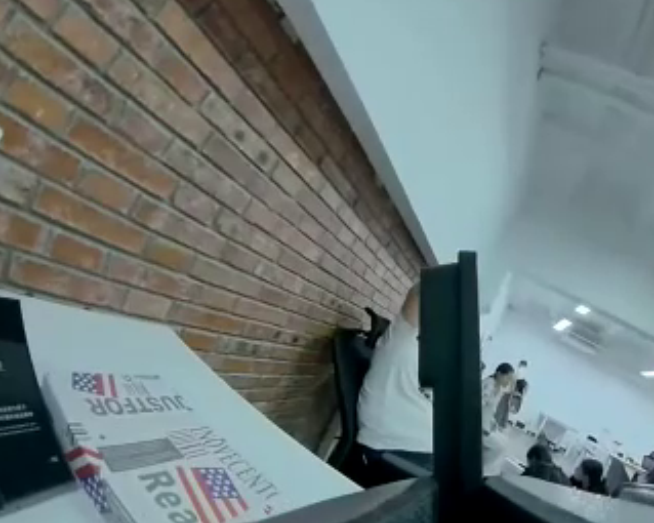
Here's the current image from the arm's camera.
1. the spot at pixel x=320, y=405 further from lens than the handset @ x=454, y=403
Yes
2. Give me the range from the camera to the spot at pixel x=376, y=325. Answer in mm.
The camera is 1340 mm from the spot at pixel x=376, y=325.
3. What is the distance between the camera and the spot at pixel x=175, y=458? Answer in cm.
29.8 cm, roughly.
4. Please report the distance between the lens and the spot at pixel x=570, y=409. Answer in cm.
Close to 330.5 cm.
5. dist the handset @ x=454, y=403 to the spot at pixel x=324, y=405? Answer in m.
Roughly 1.645 m.
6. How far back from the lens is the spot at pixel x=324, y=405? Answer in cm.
Estimated at 157.3 cm.
